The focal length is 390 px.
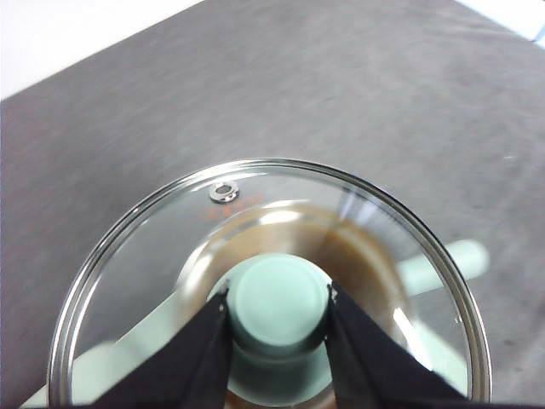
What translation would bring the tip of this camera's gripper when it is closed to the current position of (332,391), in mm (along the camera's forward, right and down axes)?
(12, 18, 35)

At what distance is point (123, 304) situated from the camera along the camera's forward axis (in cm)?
15.7

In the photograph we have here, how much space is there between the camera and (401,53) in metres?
0.624

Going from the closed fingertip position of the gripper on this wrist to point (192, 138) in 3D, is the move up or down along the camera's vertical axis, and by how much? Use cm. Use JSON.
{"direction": "up", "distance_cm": 11.5}

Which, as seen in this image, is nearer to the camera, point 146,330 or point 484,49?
point 146,330

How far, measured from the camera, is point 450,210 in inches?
18.63

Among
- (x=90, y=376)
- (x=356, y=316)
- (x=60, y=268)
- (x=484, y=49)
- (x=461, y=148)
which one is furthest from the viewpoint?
(x=484, y=49)

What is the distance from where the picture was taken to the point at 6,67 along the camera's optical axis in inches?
18.93

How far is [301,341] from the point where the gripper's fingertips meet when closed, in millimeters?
20

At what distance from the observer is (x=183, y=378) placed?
7.6 cm

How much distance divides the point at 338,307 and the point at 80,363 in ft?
0.335

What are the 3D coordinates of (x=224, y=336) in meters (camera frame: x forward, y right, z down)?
(0.104, -0.015, 0.035)

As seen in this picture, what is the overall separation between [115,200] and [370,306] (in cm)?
35.6

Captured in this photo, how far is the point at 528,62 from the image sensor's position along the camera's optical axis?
0.640 m

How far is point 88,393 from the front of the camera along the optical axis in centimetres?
13.9

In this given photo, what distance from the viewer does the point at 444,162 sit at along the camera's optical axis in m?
0.512

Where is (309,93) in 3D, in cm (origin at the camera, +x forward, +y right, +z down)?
(55.8, 4.4, -16.1)

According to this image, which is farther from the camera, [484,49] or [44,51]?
[484,49]

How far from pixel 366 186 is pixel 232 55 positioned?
0.474 meters

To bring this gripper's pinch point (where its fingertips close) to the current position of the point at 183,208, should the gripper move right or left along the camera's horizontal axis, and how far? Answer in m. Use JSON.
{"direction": "left", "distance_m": 0.043}

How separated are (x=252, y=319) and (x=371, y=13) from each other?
2.284 ft

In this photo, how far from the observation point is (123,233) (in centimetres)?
16.2

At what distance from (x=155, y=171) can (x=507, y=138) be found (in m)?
0.478

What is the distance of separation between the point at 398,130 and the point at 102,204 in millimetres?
389

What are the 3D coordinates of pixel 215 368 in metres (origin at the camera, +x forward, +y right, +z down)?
(0.097, -0.016, 0.041)

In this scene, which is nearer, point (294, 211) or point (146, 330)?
point (146, 330)

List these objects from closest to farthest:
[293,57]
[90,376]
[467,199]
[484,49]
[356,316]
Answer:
[356,316] → [90,376] → [467,199] → [293,57] → [484,49]
